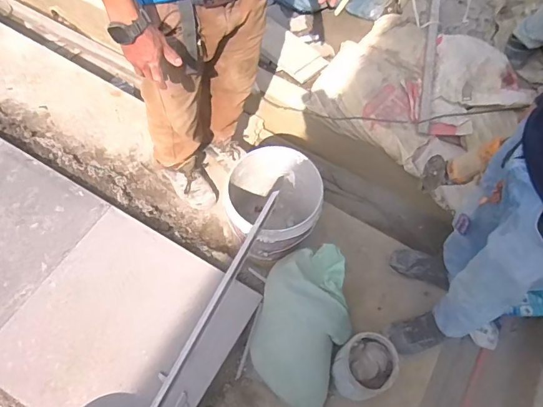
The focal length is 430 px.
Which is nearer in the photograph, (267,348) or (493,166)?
(493,166)

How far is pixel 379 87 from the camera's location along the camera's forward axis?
1.846m

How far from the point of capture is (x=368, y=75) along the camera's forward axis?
1816 millimetres

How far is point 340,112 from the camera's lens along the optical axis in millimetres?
1741

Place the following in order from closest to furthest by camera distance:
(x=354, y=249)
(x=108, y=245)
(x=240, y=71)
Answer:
(x=240, y=71) < (x=108, y=245) < (x=354, y=249)

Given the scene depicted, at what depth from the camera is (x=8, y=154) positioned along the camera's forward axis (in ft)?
4.995

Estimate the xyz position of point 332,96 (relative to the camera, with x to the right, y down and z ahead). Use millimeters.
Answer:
(250, -436, 1771)

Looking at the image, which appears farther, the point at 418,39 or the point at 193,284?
the point at 418,39

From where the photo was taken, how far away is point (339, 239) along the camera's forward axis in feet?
5.130

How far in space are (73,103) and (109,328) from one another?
984 millimetres

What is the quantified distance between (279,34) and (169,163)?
0.852 meters

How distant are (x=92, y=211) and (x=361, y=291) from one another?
3.160 feet

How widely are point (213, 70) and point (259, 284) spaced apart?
0.691m

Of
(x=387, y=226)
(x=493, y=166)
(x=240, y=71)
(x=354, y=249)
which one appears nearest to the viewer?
(x=493, y=166)

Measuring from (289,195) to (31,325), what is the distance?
91.1 cm

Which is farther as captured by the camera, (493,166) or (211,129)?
(211,129)

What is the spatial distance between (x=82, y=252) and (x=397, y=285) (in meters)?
1.063

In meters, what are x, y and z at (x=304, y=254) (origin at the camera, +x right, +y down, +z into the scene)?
(0.103, 0.161, 1.361)

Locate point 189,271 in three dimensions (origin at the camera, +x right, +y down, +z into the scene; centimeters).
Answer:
(-26.1, 21.7, 138.3)

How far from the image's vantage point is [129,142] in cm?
172.2

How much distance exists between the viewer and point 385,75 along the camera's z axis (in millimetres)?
1849

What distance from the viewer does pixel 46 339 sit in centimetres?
127.4

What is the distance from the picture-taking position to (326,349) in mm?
1313
